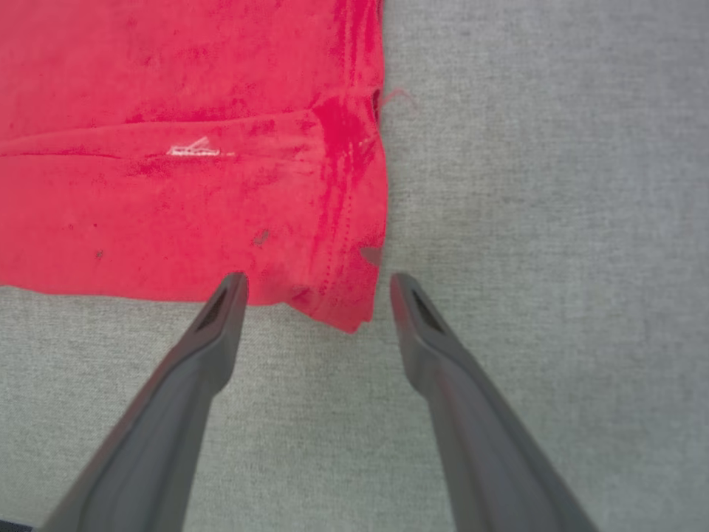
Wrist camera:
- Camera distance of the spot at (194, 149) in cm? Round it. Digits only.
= 14
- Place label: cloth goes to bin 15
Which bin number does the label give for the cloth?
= Bin 15
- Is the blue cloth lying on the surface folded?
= The cloth on the surface is red, not blue.
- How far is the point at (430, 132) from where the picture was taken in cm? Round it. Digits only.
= 14
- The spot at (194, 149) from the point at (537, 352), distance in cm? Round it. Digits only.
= 16
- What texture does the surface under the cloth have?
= A woven fabric texture
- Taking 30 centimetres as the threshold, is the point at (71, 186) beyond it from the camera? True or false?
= False.
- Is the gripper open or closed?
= Open
